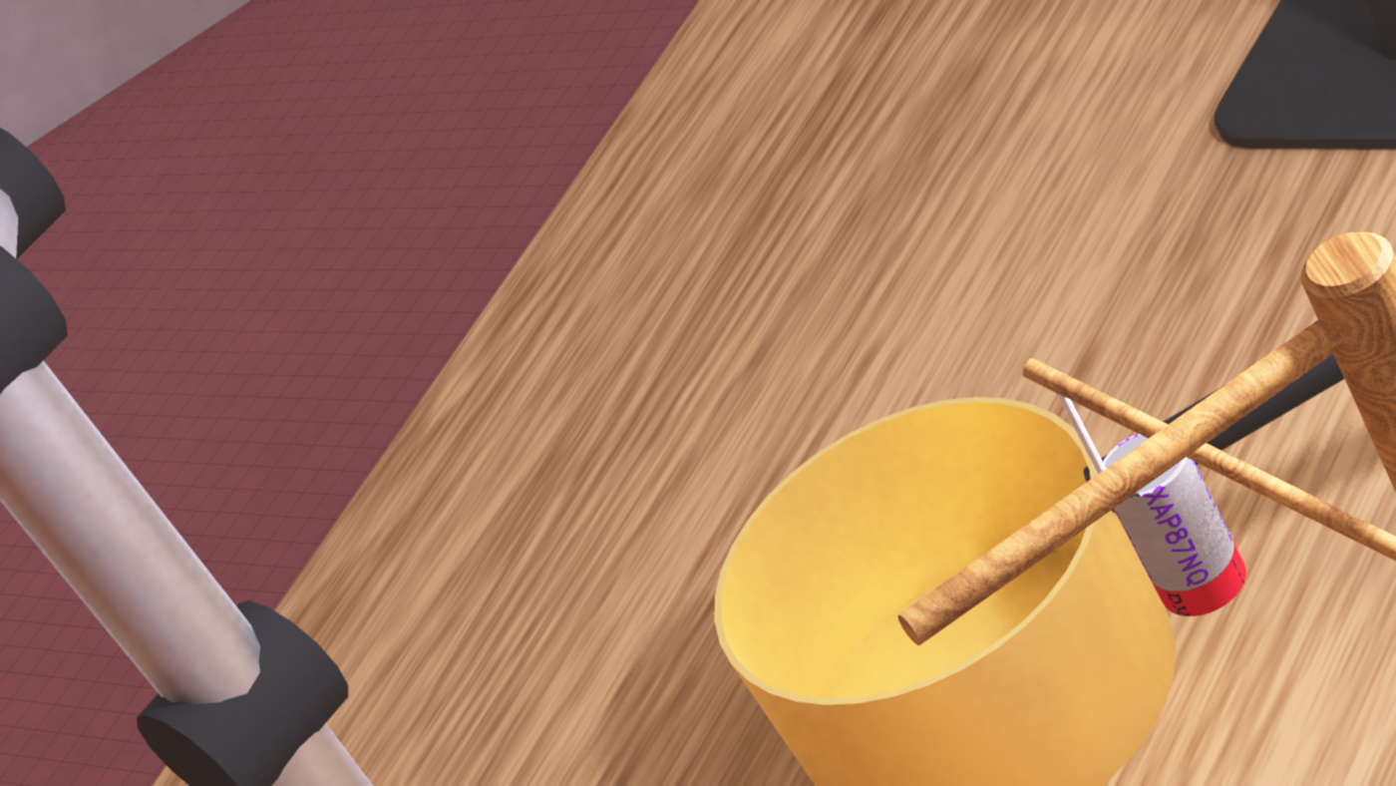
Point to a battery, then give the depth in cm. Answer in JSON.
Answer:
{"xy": [1181, 539], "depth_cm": 92.8}

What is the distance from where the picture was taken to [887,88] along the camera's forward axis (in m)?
1.791

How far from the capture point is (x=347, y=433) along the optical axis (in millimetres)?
3451

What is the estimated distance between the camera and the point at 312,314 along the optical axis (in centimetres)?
365.5

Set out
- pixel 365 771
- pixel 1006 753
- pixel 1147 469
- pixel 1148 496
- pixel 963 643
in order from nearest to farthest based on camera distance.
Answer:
pixel 1147 469 < pixel 1148 496 < pixel 1006 753 < pixel 963 643 < pixel 365 771

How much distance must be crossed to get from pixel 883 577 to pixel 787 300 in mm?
262

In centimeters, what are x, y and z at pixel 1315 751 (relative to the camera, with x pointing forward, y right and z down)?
(130.6, 24.2, 14.1)

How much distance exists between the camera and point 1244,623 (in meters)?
1.375

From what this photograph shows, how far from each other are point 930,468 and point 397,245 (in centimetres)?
229.6

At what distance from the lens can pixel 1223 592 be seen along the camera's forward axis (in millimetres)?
942

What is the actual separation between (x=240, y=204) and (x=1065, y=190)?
7.779ft

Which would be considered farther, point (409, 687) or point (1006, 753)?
point (409, 687)

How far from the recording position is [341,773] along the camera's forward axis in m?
1.317

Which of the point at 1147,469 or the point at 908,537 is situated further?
the point at 908,537

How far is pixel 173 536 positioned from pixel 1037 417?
1.197ft

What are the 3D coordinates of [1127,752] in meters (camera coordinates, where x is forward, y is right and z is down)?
(1.346, 0.173, 0.145)

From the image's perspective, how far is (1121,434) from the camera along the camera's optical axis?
1497mm

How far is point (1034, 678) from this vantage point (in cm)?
130.2
